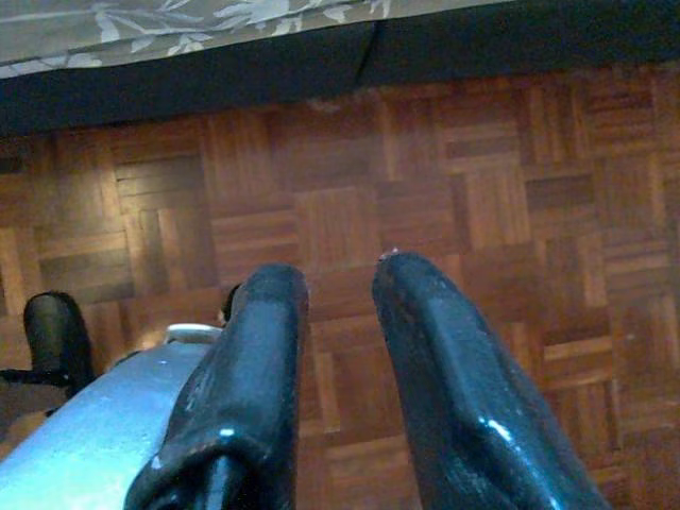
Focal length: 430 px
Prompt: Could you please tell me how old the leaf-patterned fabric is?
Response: Sorry, the photo can't show its age.

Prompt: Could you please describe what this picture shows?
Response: Two dark, shiny gripper fingers extend over a brown parquet wooden floor, with a rounded silvery object at the lower left and a dark edge below leaf-patterned fabric at the top.

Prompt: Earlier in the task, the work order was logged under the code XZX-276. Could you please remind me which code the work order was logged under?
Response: XZX-276

Prompt: How far is the point at (177, 164) located from the wooden floor at (351, 213) in cm? Reply in plain English.
Response: The distance is about 27.4cm.

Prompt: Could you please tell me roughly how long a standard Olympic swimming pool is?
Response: 50 metres

Prompt: Compute the depth of the point at (145, 286) in camera coordinates. Answer in cm. Reply in plain English.
Response: It's about 64.5cm away.

